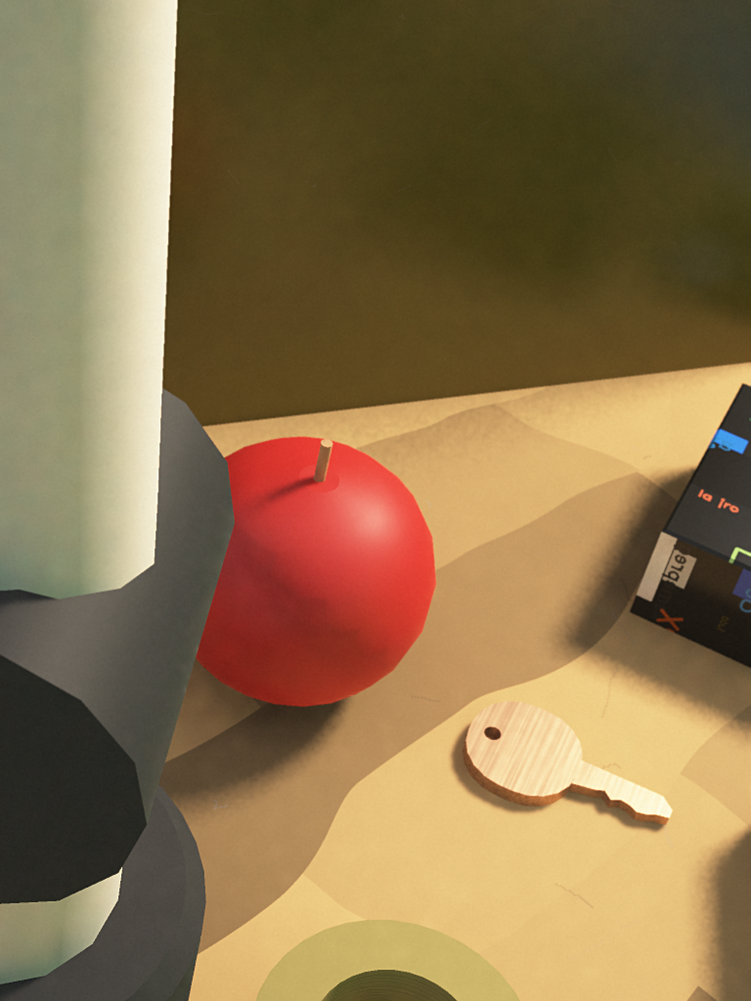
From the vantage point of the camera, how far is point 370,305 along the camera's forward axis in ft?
1.49

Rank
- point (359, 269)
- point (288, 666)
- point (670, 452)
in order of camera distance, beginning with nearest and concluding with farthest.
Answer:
point (288, 666)
point (359, 269)
point (670, 452)

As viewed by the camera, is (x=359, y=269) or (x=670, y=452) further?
(x=670, y=452)

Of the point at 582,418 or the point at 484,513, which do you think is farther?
the point at 582,418

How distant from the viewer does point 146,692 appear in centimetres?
23.9

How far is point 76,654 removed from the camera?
229 mm

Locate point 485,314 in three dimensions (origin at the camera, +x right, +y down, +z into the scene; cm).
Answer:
(3.0, -5.1, 47.1)

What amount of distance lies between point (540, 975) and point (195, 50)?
0.21 metres

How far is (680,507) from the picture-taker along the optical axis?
424 mm

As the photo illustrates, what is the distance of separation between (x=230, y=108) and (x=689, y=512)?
146 mm

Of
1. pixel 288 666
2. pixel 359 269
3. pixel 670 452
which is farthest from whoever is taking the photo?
pixel 670 452

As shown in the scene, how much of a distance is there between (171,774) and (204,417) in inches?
4.59

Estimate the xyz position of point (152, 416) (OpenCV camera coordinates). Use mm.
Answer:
(-30, -11, 230)

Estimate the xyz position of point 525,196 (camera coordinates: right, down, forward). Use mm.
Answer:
(39, -78, 446)

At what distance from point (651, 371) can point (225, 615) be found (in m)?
0.20

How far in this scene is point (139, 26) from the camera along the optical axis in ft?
0.61

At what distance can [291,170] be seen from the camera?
41.3 centimetres

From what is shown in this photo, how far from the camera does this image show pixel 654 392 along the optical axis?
0.51 metres

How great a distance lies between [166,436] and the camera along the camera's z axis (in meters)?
0.27

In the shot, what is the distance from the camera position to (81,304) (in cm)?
20.3

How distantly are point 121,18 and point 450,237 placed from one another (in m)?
0.27
